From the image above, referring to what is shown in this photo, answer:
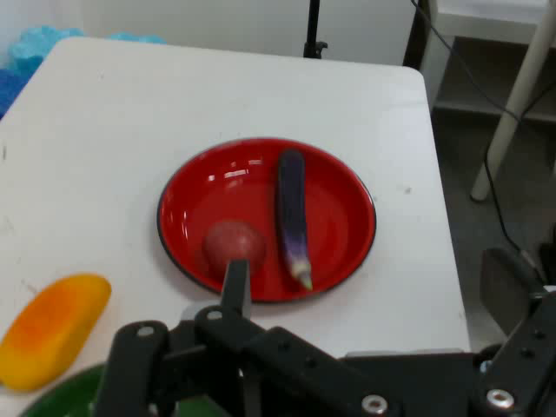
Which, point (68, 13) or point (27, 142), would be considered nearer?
point (27, 142)

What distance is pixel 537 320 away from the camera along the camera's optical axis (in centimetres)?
12.0

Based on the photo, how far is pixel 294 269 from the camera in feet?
1.74

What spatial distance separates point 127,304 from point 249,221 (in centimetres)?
16.9

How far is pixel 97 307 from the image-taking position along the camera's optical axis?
489mm

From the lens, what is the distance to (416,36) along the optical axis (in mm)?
1487

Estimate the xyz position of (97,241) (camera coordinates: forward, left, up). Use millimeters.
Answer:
(585, 200, -38)

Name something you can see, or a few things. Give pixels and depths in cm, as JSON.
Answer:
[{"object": "eggplant", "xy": [292, 213], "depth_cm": 57.8}, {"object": "red plate", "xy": [340, 209], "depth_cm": 62.5}, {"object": "round vegetable", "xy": [234, 242], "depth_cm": 51.5}, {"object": "mango", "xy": [53, 331], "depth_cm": 45.7}]

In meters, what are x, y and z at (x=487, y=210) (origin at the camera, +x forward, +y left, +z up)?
(1.492, -0.589, -0.008)

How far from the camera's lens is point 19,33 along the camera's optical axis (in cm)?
101.0

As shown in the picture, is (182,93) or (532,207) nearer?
(182,93)

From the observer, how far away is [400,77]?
33.22 inches

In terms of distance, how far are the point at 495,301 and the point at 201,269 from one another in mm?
404

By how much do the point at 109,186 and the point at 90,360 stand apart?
236 millimetres

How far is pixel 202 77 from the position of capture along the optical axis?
818mm

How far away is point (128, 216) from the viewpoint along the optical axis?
2.009 ft

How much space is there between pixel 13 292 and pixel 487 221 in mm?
1253

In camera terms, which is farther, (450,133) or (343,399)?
(450,133)
